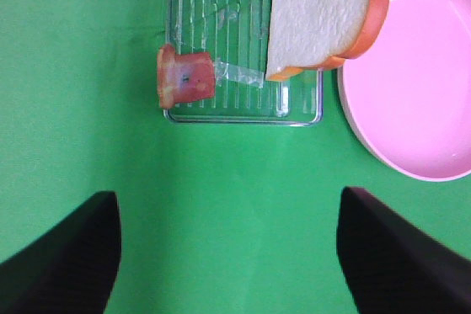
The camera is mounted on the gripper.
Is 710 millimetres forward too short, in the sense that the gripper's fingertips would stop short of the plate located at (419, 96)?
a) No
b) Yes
a
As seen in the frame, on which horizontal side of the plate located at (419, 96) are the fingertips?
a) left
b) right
a
